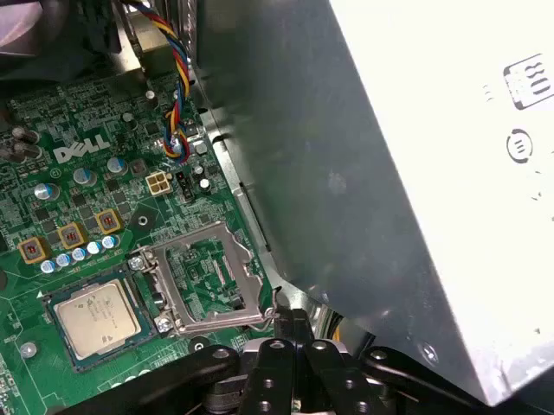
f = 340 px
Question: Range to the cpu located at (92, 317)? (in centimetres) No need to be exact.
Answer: About 17 centimetres from the camera.

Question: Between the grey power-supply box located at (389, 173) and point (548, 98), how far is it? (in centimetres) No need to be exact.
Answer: Best guess: 4 centimetres.

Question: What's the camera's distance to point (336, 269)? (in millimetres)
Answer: Its depth is about 109 millimetres.

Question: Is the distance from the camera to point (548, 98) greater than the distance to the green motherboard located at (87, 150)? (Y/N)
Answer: N

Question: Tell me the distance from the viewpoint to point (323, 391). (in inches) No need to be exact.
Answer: 3 inches or so.

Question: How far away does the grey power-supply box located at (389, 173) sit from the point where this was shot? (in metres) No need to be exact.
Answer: Approximately 0.06 metres.

